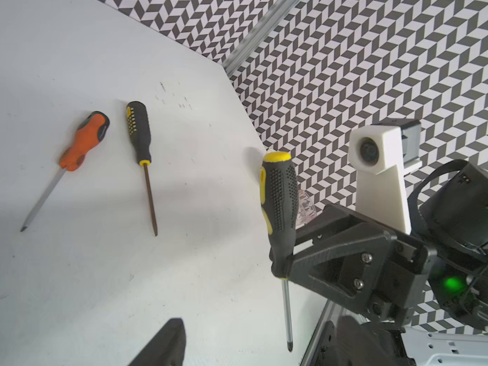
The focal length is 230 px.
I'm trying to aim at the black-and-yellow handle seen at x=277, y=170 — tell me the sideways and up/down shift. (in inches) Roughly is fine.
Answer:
right by 1, up by 1
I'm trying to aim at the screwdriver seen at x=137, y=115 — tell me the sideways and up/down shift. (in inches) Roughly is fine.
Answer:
left by 6, up by 1
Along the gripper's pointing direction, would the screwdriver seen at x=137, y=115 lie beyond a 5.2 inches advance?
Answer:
yep
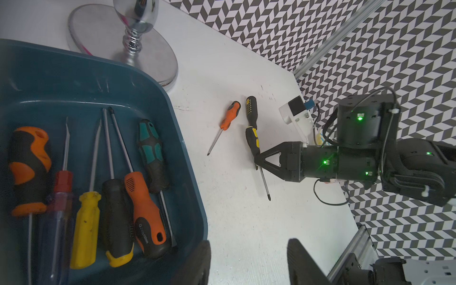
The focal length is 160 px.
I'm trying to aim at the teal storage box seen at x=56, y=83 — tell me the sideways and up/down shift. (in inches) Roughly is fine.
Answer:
left by 8, up by 3
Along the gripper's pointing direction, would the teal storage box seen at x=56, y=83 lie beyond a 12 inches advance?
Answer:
nope
